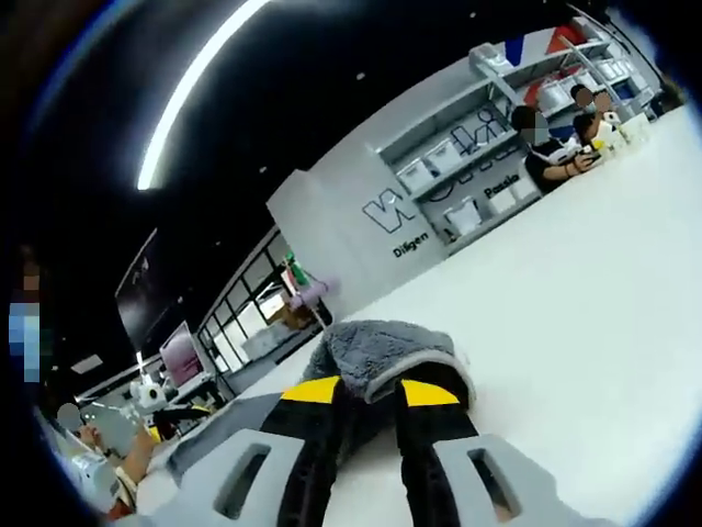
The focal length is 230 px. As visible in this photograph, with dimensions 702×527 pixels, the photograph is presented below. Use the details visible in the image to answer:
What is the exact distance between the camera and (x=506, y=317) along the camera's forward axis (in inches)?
8.71

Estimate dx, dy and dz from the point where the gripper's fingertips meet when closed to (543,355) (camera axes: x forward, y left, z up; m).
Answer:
(0.001, -0.123, -0.006)

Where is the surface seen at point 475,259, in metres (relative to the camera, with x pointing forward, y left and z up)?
(0.600, -0.311, 0.040)

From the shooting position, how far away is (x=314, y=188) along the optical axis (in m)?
2.964

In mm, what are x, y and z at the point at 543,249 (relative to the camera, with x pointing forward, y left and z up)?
(305, -301, 41)

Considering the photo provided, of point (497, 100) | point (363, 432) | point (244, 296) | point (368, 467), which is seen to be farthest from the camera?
point (244, 296)

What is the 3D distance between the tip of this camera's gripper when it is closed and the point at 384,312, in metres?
0.613

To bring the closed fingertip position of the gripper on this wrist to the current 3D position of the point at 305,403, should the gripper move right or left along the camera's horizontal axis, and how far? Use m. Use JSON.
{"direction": "left", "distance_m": 0.036}

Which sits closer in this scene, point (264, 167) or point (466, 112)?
point (466, 112)

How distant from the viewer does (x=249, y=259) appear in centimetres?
428.2

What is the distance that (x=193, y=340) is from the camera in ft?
2.463

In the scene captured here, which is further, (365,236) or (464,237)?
(365,236)

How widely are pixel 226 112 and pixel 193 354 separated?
1955mm

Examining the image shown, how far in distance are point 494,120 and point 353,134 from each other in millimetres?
1799

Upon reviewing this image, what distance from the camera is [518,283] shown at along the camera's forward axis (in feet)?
0.898

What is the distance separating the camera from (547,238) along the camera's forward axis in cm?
32.8

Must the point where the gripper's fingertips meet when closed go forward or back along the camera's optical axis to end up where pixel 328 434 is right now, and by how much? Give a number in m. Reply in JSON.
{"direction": "back", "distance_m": 0.062}

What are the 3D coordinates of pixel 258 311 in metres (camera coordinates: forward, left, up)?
(4.542, 2.260, -0.792)

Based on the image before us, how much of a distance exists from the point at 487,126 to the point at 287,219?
2938mm

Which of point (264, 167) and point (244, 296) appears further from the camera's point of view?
point (244, 296)

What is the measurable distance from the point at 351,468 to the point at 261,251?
4.530 metres

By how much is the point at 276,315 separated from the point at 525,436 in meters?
3.342

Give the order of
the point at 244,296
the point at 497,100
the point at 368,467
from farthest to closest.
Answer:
the point at 244,296
the point at 497,100
the point at 368,467

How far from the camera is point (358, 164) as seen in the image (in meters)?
2.718

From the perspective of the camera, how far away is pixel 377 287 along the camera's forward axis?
9.646ft

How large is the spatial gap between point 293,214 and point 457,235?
2225mm

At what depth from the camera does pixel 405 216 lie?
266.4 centimetres
